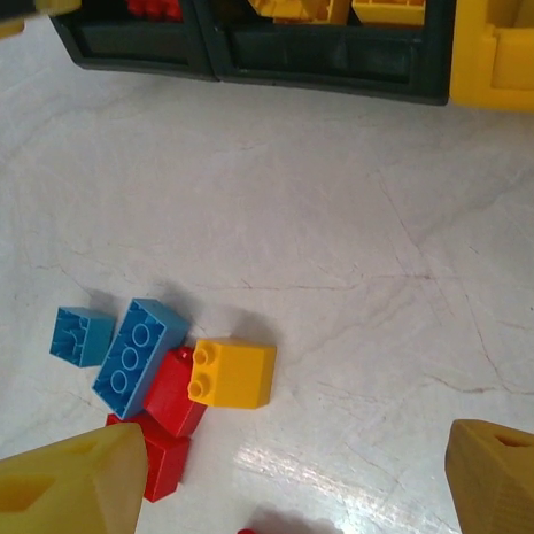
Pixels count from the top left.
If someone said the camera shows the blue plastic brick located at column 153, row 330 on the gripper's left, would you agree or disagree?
agree
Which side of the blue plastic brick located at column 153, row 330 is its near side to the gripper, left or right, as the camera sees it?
right
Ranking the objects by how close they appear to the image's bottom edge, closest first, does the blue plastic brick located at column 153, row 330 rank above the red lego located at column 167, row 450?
no
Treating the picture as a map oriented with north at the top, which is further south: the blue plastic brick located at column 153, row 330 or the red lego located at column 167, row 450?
the red lego
